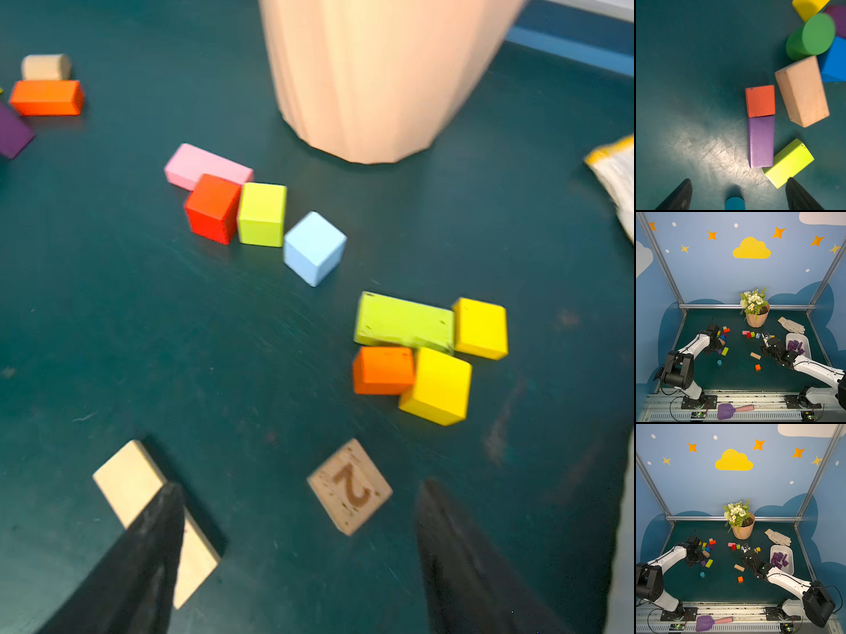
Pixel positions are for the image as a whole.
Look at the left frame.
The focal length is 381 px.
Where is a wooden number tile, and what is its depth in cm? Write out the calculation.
Pixel: (350, 485)
Endpoints: (325, 509), (376, 465)
Apparent size = sqrt((376 - 325)^2 + (509 - 465)^2) = 67 px
Real size ≈ 3.3 cm
Distance = focal length * real size / apparent size = 381 * 3.3 / 67 = 18.8 cm
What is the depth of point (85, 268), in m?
0.272
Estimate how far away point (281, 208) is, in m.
0.267
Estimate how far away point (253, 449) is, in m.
0.226
